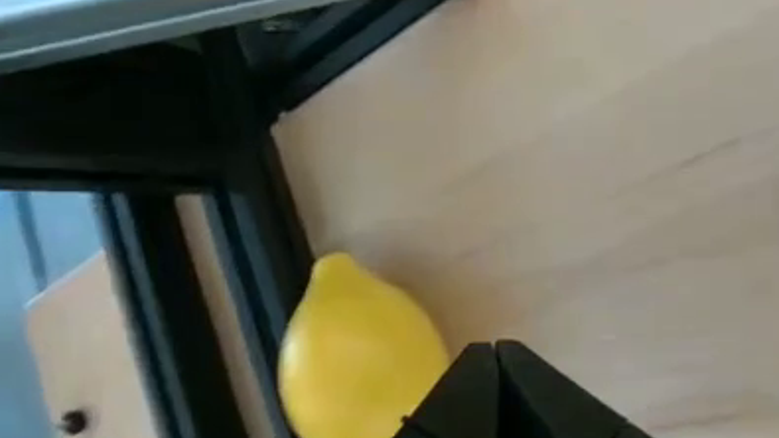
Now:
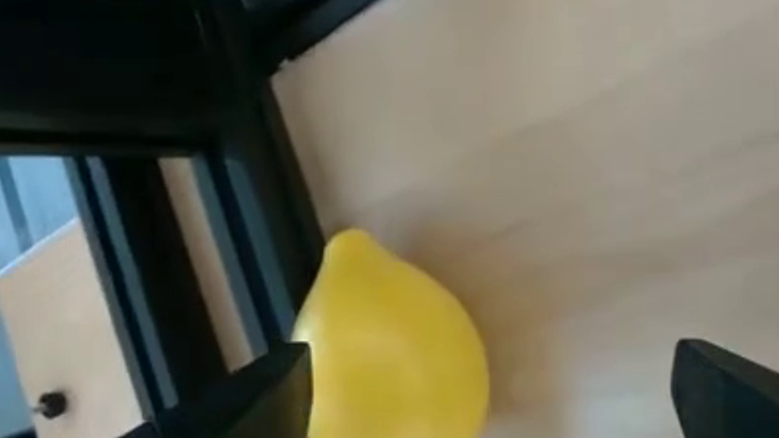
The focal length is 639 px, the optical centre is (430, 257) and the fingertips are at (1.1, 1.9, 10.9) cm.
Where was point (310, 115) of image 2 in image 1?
[303, 158]
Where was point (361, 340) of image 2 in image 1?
[341, 344]
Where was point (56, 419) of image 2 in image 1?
[78, 435]
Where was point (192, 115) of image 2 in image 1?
[202, 158]
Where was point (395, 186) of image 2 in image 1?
[374, 216]
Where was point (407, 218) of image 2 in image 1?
[384, 243]
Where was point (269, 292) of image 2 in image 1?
[267, 311]
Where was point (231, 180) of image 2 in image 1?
[235, 214]
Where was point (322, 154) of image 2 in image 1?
[313, 190]
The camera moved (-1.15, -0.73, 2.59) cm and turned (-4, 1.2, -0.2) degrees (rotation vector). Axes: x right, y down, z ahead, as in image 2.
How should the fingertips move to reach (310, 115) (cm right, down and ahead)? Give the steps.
Same point in image 1: (303, 158)
Lens distortion: small
Corrected for the turn = (303, 158) rotated by (4, -1.2, 0.2) degrees = (288, 111)
Disparity in x = 288 - 310 = -22 px
Pixels from centre = 288 - 430 = -142 px
Depth = (focal length · move right - pixels from centre · move ahead) / disparity = (639 · (-1.15) - (-142) · 2.59) / (-22) = (-734.85 - (-367.78)) / (-22) = -367.07 / (-22) = 16.7 cm
Right of the camera = (x - centre x) · depth / focal length = (310 - 430) · 16.7 / 639 = -3.1 cm
Down from the camera = (y - centre y) · depth / focal length = (115 - 257) · 16.7 / 639 = -3.7 cm
From the fingertips = (right, down, depth) - fingertips = (-3.1, -3.7, 16.7) - (1.1, 1.9, 10.9) = (-4.2, -5.6, 5.8) cm
Would the fingertips close on that exact spot? no
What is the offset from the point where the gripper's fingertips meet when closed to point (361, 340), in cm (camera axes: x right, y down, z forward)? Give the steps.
Same point in image 1: (341, 344)
Lens distortion: small
Corrected for the turn = (341, 344) rotated by (4, -1.2, 0.2) degrees = (328, 299)
Disparity in y = 299 - 340 = -41 px
Pixels from centre = 299 - 257 = 42 px
Depth = (focal length · move down - pixels from centre · move ahead) / disparity = (639 · (-0.73) - 42 · 2.59) / (-41) = (-466.47 - 108.78) / (-41) = -575.25 / (-41) = 14.0 cm
Right of the camera = (x - centre x) · depth / focal length = (361 - 430) · 14.0 / 639 = -1.5 cm
Down from the camera = (y - centre y) · depth / focal length = (340 - 257) · 14.0 / 639 = 1.8 cm
From the fingertips = (right, down, depth) - fingertips = (-1.5, 1.8, 14.0) - (1.1, 1.9, 10.9) = (-2.6, -0.1, 3.1) cm
Would the fingertips close on that exact spot? no
